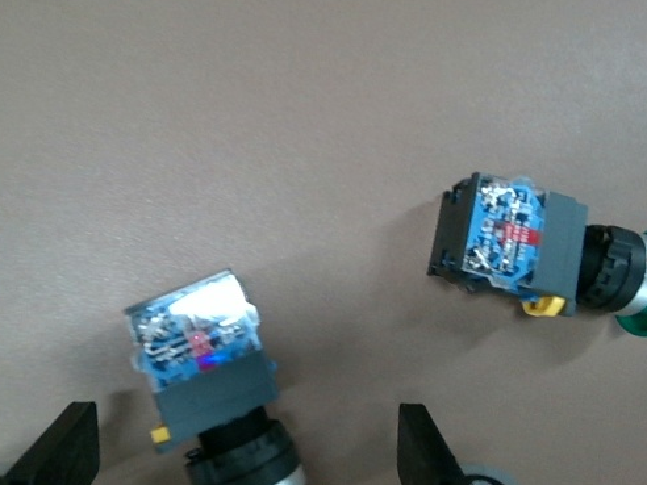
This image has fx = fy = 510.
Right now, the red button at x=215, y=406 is 2.2 centimeters from the gripper tips.
